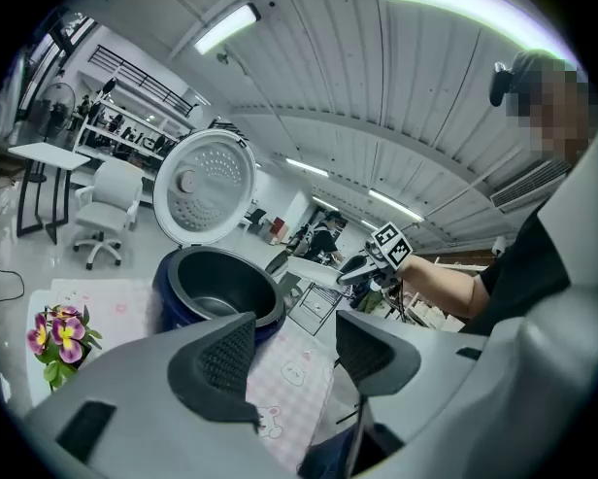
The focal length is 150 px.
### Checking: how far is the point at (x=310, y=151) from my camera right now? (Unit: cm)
337.4

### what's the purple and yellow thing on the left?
Flowers with green leaves.

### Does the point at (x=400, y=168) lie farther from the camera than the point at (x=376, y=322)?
yep

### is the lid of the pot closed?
No, it's open.

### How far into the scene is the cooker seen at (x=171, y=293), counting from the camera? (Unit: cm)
16.1

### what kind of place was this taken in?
An indoor workshop or lab with a ribbed metal ceiling and strip lights.

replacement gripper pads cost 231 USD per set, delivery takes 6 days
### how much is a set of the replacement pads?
231 USD

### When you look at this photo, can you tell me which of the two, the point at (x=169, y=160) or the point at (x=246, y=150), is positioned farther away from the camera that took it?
point at (x=246, y=150)

